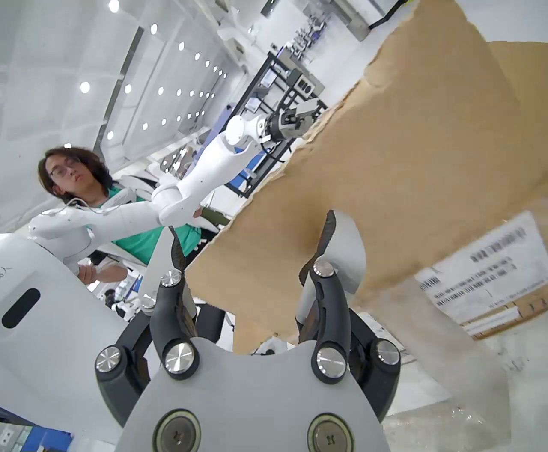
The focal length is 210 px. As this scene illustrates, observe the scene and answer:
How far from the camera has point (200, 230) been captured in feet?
3.353

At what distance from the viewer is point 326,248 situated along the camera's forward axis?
0.091 metres

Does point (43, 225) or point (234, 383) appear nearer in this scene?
point (234, 383)

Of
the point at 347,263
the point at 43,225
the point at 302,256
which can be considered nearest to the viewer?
the point at 347,263

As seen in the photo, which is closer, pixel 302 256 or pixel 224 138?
pixel 302 256

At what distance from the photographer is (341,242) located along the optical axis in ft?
0.301

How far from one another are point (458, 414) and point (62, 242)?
0.713 m

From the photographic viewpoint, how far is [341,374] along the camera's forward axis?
0.174ft

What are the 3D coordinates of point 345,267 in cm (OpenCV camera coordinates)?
(3.4, 2.0, 8.5)

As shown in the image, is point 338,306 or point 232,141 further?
point 232,141

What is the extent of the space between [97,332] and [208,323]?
2.788ft

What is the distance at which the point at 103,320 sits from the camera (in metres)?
0.389

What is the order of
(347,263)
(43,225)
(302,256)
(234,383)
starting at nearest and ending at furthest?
(234,383) → (347,263) → (302,256) → (43,225)

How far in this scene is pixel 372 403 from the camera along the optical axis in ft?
0.197

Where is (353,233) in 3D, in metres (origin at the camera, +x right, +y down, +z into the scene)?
(0.042, 0.006, 0.096)

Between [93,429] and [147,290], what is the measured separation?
43.8 cm

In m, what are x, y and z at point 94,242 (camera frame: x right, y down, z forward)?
(-0.434, 0.060, 0.517)

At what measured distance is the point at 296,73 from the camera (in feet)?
1.446

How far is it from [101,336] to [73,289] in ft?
0.337

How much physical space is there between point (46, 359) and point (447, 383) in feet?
1.744

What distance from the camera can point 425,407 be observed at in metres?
0.193

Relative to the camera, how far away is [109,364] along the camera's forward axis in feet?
0.211

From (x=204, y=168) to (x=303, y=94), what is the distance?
0.315m
